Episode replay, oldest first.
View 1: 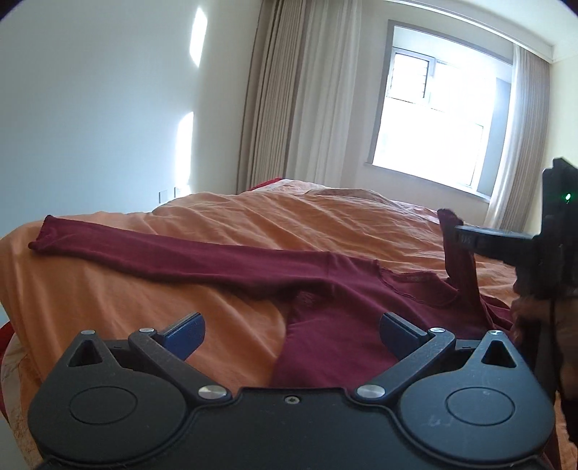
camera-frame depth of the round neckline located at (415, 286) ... 475 mm
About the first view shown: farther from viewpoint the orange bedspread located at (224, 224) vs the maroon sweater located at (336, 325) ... The orange bedspread
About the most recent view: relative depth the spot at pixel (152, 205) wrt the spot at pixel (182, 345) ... 1607 mm
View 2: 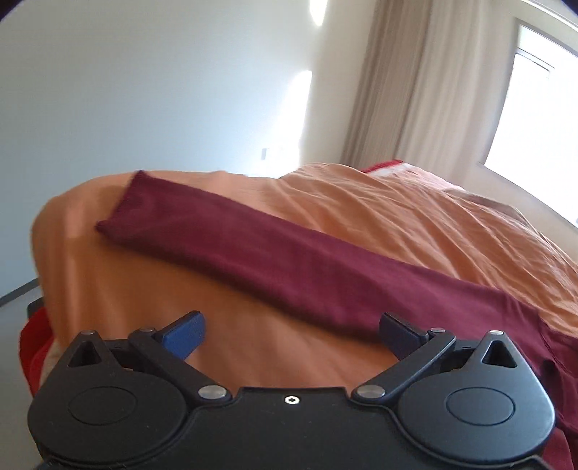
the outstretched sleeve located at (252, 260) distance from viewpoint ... 202 mm
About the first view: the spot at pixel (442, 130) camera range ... 2664 mm
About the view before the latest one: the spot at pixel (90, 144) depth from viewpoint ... 1072 mm
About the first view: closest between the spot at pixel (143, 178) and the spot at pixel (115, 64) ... The spot at pixel (115, 64)
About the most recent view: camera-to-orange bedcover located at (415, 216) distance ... 403 mm
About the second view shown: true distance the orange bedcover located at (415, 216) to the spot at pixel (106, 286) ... 417 mm
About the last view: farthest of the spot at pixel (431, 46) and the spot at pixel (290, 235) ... The spot at pixel (431, 46)
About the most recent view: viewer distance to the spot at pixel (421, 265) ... 311 mm
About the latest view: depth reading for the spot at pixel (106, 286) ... 151 mm
